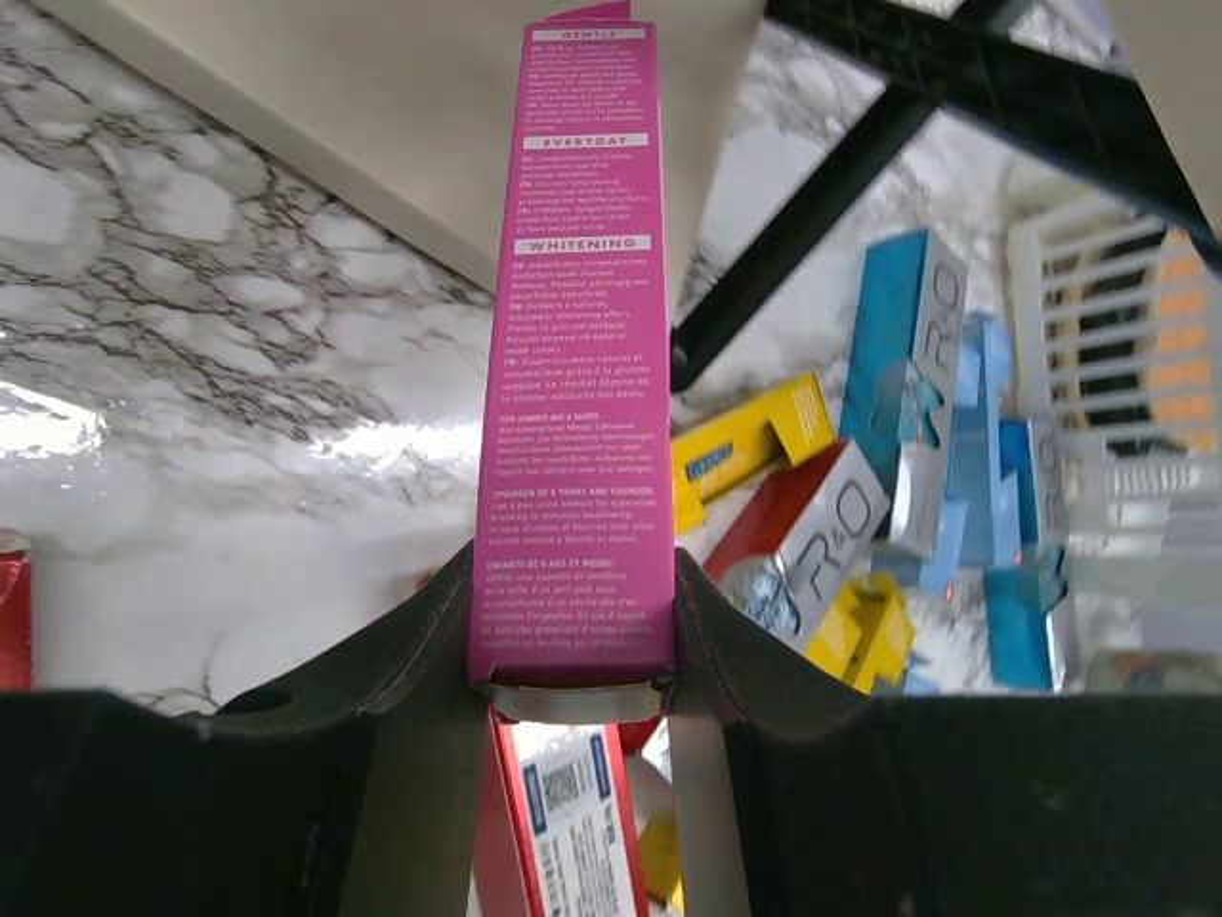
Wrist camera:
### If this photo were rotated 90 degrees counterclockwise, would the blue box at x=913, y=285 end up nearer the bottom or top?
top

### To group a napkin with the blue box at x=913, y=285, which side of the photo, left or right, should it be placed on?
right

